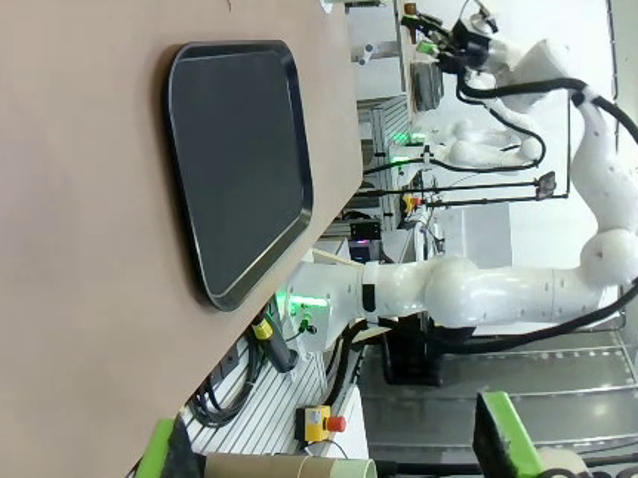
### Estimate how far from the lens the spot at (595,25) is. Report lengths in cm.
approx. 300.1 cm

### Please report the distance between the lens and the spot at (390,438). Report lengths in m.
approx. 3.622 m

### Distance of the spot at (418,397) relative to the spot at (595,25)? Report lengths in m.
approx. 2.954 m

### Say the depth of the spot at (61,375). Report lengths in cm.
approx. 31.4 cm

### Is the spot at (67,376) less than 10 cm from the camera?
no

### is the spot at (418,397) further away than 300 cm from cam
yes

